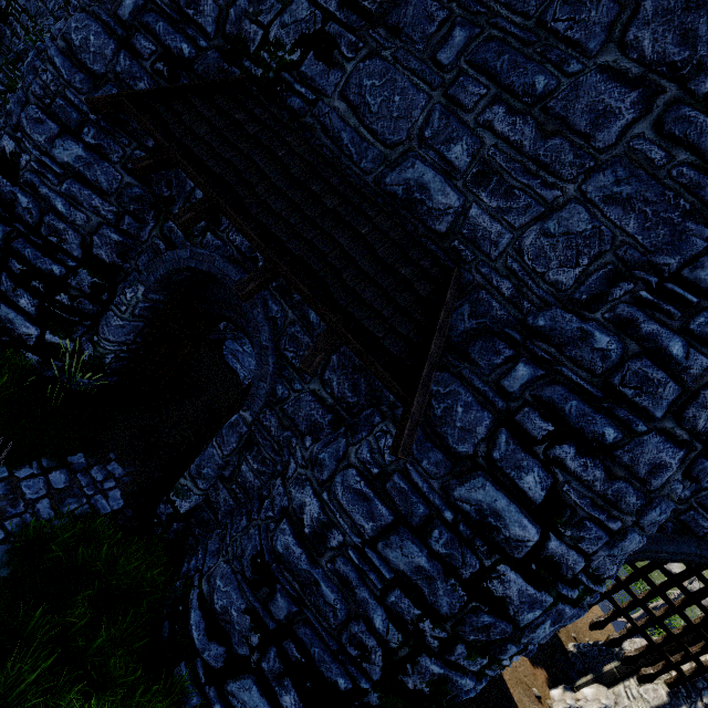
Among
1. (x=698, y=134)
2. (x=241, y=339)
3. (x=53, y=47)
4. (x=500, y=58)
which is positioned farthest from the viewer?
(x=241, y=339)

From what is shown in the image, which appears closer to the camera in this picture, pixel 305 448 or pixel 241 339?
pixel 305 448

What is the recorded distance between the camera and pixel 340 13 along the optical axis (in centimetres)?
469

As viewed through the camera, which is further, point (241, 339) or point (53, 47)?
point (241, 339)

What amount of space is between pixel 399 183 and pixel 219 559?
596cm

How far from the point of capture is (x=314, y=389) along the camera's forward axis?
5.12 meters

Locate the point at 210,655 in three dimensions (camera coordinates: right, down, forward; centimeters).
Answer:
(-196, 412, 484)

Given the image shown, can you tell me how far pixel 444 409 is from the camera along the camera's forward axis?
4.07 m

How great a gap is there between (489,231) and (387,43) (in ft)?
9.09

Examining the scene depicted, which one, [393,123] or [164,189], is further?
[164,189]

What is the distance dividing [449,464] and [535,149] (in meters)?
3.60

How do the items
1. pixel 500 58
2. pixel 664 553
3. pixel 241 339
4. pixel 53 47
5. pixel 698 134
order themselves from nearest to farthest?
pixel 698 134
pixel 500 58
pixel 53 47
pixel 664 553
pixel 241 339

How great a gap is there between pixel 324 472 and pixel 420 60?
5.24 metres

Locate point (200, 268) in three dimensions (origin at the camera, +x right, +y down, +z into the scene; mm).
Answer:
(-2467, -1380, 5699)

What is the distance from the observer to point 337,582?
4.25m

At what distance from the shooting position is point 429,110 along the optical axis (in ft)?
14.2

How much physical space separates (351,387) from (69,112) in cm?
615

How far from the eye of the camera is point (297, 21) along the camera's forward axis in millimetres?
4934

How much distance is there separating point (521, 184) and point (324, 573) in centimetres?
510

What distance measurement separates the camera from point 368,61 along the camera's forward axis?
457cm

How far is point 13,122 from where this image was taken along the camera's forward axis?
18.6ft

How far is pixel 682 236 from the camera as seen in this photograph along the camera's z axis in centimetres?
348

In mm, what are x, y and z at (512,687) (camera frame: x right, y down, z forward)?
(4432, 9311, 9883)
